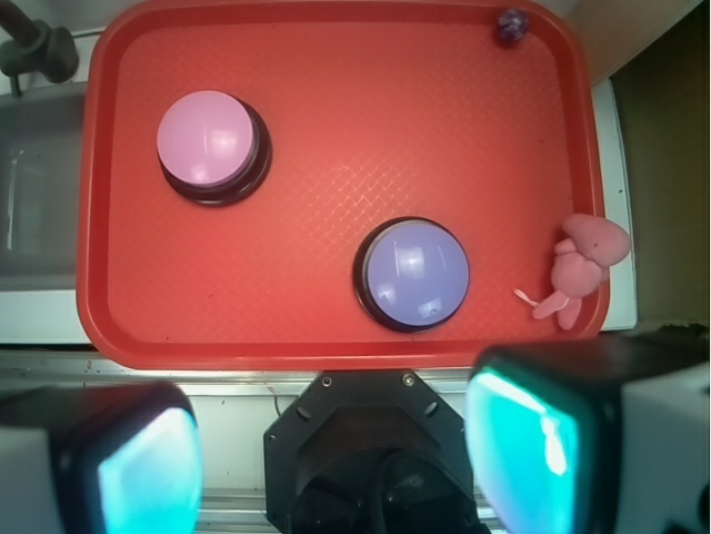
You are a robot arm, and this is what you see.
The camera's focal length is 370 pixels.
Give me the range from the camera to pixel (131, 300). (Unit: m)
I'd say 0.29 m.
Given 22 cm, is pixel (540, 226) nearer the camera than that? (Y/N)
N
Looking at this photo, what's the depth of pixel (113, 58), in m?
Approximately 0.30 m.
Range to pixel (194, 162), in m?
That's 0.26 m.
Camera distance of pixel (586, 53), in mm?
Its depth is about 310 mm.
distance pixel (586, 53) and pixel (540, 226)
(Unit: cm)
Around 17 cm, point to point.
